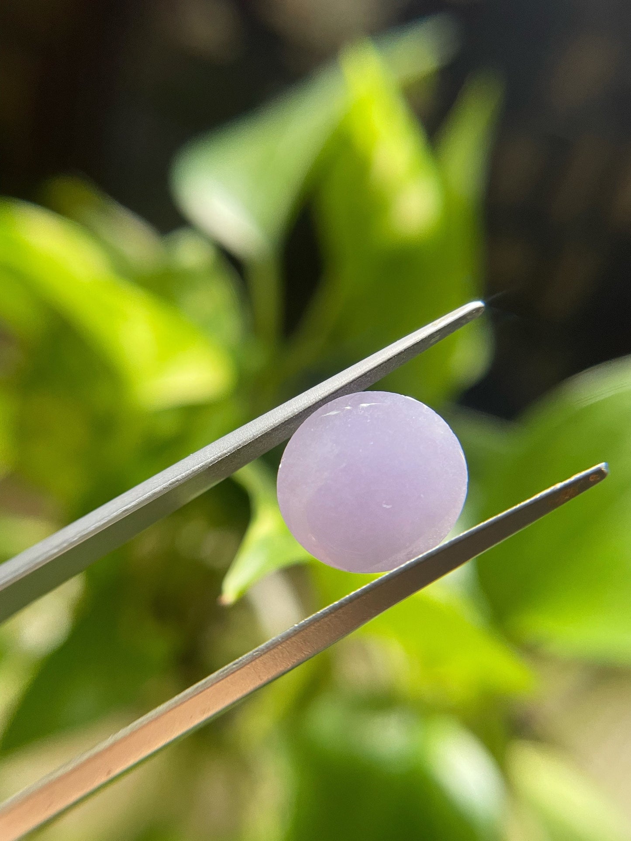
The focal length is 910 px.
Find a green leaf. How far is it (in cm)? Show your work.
Position in the image: (390, 242)
Edges: (363, 47), (415, 395)
Size in pixels = √((415 - 363)² + (395 - 47)²) = 352 px
True size ≈ 6.5 cm
Depth = focal length · true size / size in pixels = 910 · 6.5 / 352 = 16.8 cm
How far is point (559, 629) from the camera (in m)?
0.126
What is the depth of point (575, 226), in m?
0.224
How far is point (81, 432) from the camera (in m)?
0.165
